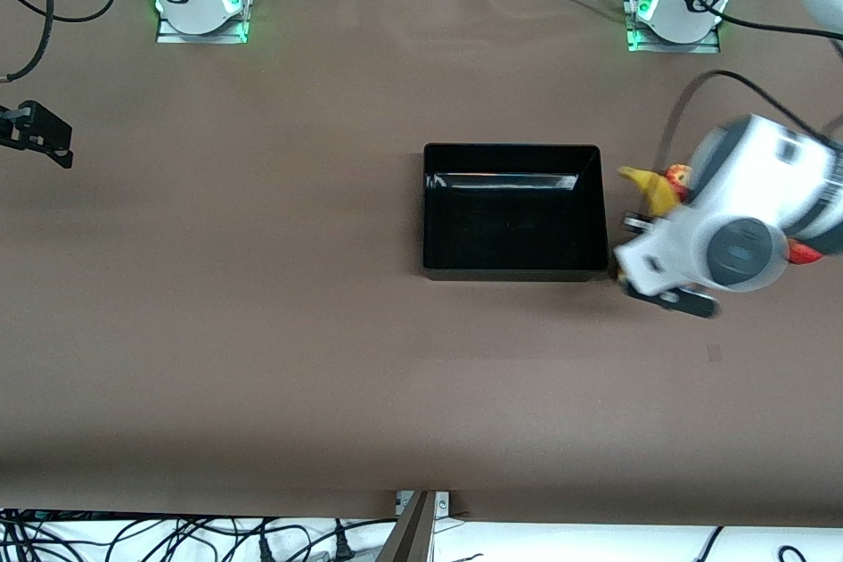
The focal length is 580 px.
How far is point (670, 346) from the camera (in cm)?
104.9
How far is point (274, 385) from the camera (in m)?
1.029
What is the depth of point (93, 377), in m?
1.030
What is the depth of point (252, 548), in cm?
94.3
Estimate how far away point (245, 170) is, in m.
1.162
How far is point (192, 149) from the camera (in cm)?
117.7
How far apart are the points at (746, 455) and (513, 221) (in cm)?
56.8
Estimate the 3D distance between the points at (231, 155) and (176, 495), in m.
0.630
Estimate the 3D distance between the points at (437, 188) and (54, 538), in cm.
88.5
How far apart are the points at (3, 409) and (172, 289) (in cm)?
33.8
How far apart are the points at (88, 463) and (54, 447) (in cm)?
6.8
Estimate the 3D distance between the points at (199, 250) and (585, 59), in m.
0.883
